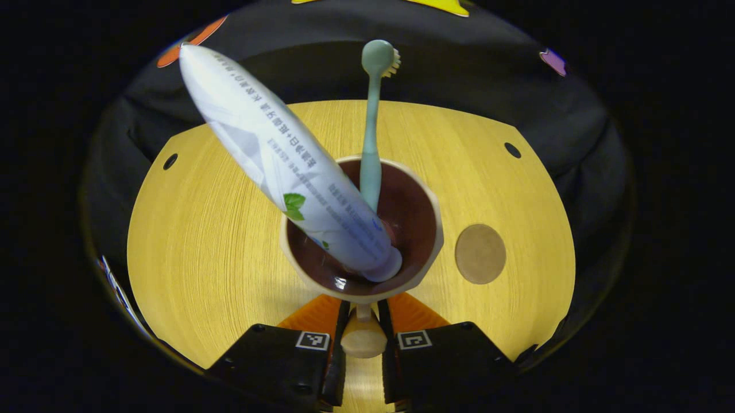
estimated 3D distance, the round brown coaster at (x=480, y=253) to point (x=216, y=207):
44.9 cm
sensor-to-round brown coaster at (x=480, y=253) distance:
24.0 cm
less depth (point (x=219, y=248) vs point (x=439, y=129)):
point (x=219, y=248)
greater camera distance (point (x=434, y=186), point (x=486, y=278)):
point (x=434, y=186)
